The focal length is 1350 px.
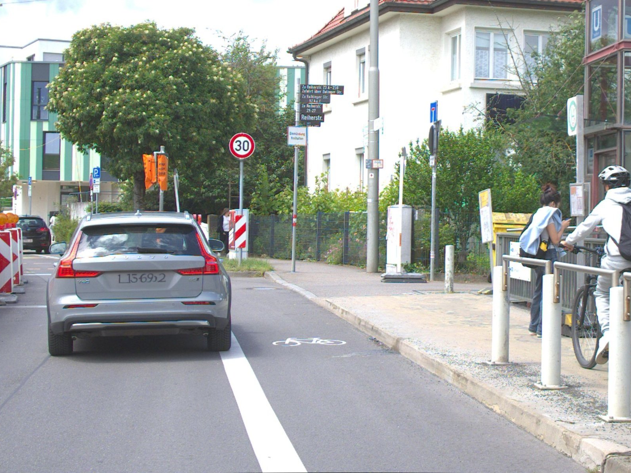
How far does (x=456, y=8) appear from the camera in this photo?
3872 centimetres

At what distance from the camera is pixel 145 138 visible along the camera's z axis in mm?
40627

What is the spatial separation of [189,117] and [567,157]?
14.9 metres

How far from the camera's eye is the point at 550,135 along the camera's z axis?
2967 centimetres

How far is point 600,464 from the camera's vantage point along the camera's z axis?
297 inches

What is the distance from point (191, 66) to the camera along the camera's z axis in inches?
1599

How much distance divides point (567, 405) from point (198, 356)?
5.20 meters

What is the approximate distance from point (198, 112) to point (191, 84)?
0.90 meters

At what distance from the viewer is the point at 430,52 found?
3939 cm

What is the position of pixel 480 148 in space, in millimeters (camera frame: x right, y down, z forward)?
(3427, -1812, 28083)

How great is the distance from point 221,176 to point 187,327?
37.7 meters

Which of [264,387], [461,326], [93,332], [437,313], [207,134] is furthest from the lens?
[207,134]

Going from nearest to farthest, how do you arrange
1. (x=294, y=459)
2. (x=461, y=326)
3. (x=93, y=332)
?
(x=294, y=459), (x=93, y=332), (x=461, y=326)

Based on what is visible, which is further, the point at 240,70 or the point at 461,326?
the point at 240,70

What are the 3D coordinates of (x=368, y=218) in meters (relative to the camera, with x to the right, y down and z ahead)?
(1.45, -0.47, 36.82)

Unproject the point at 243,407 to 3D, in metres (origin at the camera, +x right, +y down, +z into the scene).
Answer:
(-0.54, 1.27, 10.09)

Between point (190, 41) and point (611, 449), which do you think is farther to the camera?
point (190, 41)

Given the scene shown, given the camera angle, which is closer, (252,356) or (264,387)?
(264,387)

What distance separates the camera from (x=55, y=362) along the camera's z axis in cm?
1304

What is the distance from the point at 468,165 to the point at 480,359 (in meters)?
16.4

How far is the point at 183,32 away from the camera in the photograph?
4157 centimetres

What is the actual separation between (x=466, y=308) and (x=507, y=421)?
834 centimetres

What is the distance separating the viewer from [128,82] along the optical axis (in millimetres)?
40387
